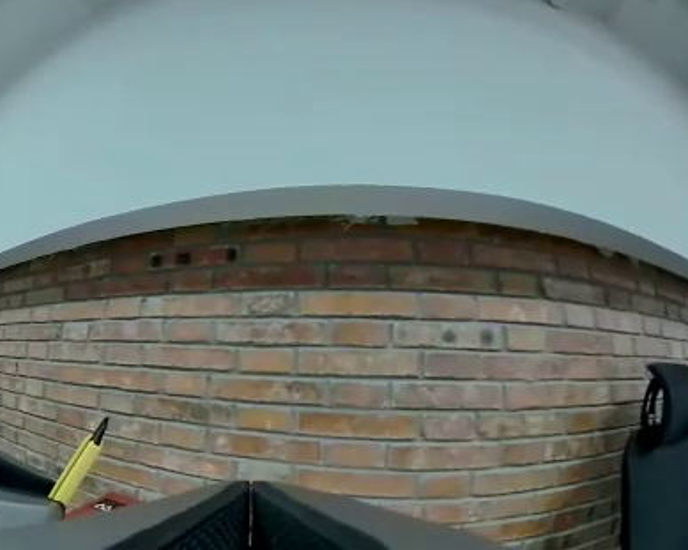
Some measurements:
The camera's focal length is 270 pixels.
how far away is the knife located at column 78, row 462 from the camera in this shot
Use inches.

Its depth is about 4.0 in.

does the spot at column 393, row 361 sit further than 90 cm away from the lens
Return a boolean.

False

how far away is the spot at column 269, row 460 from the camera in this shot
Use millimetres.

Somewhere near 409 mm.

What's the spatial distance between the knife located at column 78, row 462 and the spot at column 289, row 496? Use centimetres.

Straight line: 19.1 cm.

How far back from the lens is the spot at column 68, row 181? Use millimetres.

Roughly 449 mm from the viewpoint.

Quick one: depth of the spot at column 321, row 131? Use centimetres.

49.0 cm, roughly.

